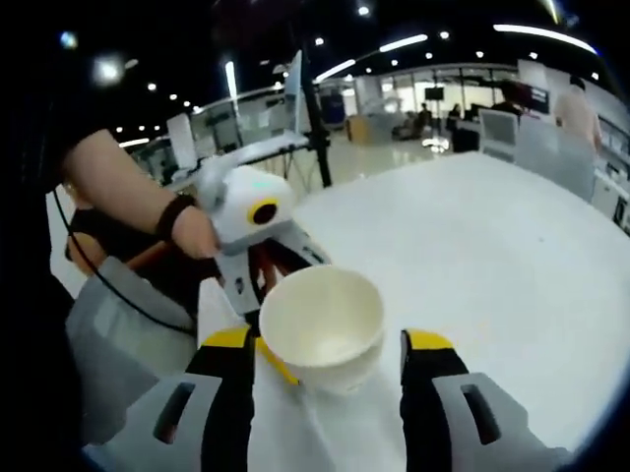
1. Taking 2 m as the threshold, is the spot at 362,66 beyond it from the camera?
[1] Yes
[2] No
1
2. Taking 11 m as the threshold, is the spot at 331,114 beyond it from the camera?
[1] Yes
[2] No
2
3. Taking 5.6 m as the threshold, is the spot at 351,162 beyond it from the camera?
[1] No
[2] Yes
1
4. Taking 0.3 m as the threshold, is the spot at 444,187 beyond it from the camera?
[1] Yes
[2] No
1
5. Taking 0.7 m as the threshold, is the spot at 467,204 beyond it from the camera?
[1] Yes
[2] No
2
